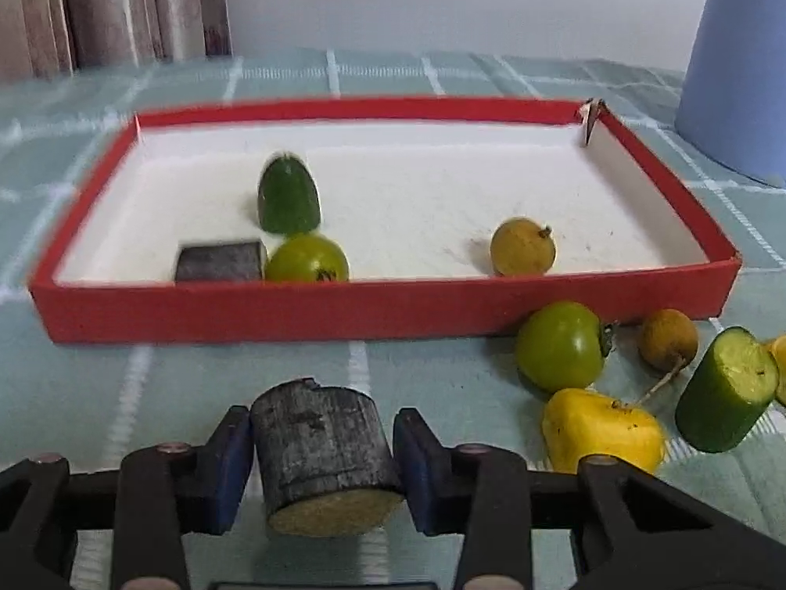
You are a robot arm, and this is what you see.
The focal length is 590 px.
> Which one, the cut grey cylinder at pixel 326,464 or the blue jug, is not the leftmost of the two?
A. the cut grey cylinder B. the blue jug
B
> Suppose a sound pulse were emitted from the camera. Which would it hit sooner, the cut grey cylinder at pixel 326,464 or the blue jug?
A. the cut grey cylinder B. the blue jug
A
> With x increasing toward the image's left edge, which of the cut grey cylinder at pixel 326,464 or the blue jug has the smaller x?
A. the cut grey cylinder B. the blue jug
B
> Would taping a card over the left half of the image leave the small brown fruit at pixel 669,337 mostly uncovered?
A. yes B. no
A
